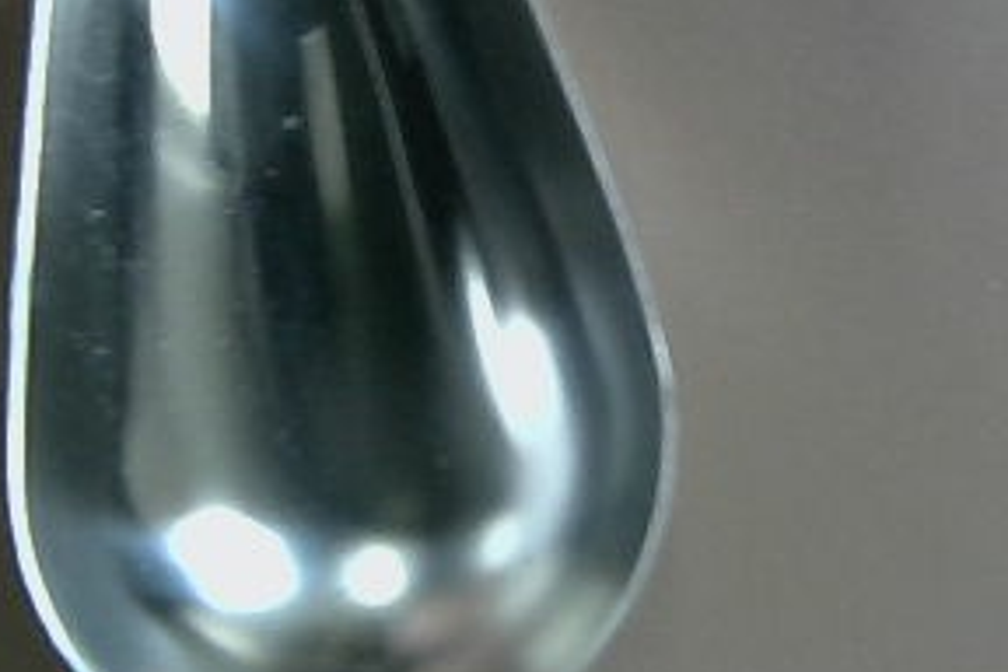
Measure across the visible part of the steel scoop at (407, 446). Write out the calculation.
True size ≈ 9.7 cm
Opposite edges: (11, 435), (666, 454)
Size in pixels = √((666 − 11)² + (454 − 435)²) = 655 px
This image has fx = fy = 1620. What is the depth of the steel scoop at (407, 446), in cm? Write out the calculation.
Distance from the camera = focal length × true size / size in pixels = 1620 × 9.7 / 655 = 24.0 cm
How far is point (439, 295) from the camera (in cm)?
24.9
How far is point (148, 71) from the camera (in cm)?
25.0
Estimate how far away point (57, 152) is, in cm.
24.4
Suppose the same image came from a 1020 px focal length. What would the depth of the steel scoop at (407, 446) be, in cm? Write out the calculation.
Distance from the camera = focal length × true size / size in pixels = 1020 × 9.7 / 655 = 15.1 cm
